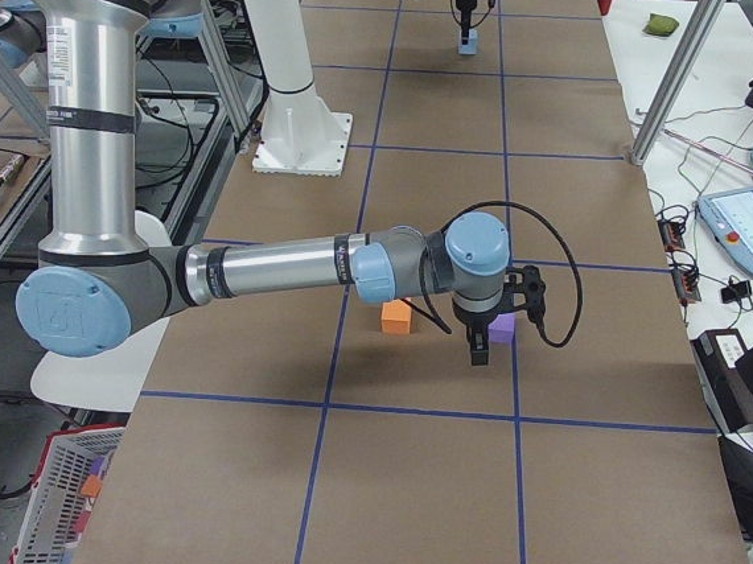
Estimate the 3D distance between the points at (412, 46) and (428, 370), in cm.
126.6
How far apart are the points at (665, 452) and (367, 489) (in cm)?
58.9
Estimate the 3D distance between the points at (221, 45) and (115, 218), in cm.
82.4
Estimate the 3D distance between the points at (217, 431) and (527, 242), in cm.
84.6
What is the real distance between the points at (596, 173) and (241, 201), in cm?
101.5
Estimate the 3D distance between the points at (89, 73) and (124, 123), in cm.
5.9
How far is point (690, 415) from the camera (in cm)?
100.9
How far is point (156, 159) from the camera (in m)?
2.45
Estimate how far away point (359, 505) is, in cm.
91.4
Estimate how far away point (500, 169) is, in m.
1.44
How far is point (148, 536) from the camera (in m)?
0.88
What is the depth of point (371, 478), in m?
0.94
